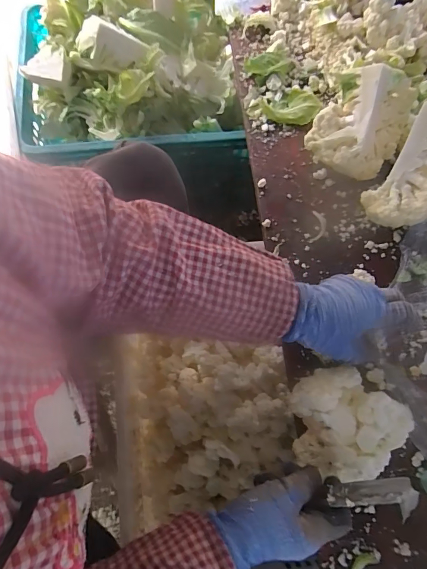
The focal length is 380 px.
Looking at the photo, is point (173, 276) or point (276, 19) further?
point (276, 19)

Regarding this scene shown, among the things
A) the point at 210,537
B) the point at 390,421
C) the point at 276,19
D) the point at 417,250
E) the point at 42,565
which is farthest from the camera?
the point at 276,19

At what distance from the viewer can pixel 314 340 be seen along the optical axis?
1.211 feet

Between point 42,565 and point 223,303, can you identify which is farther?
point 223,303

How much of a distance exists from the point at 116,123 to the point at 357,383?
1.877 feet

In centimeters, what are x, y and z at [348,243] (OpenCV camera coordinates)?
(17.6, -5.3, 49.2)

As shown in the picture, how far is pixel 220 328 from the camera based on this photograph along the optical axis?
1.171 feet

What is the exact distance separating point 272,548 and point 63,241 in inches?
11.99

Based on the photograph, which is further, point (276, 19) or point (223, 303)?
point (276, 19)

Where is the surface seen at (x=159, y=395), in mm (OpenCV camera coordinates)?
(-81, 169, 567)

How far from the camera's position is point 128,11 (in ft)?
2.137

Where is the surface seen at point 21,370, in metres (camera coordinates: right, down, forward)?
(-0.098, 0.044, 0.190)

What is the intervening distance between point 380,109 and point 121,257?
371 mm

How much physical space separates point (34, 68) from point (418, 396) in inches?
29.93

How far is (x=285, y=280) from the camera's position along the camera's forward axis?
0.355 meters

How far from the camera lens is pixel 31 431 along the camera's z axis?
185 mm

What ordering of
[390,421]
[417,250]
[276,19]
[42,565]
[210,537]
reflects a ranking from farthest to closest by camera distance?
[276,19]
[417,250]
[390,421]
[210,537]
[42,565]

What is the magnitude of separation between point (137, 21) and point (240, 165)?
0.979ft

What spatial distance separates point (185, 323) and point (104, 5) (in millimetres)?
606

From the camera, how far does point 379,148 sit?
0.484m

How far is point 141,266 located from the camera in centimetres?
31.0

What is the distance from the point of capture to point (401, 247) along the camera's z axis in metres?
0.476

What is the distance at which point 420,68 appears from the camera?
0.559 meters
